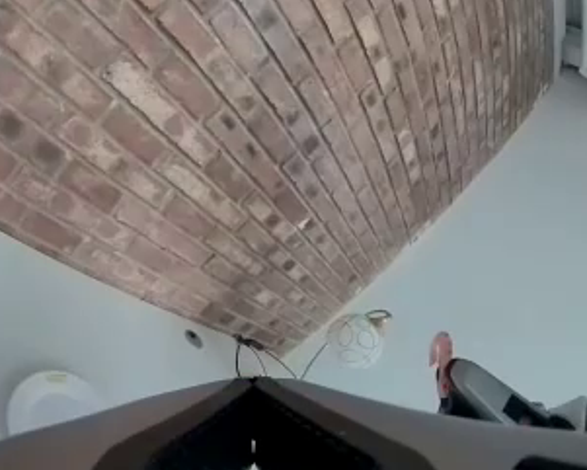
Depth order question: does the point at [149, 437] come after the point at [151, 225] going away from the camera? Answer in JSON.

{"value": false}

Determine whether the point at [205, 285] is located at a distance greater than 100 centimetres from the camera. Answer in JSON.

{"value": false}

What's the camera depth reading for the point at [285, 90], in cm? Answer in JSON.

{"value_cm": 52.9}

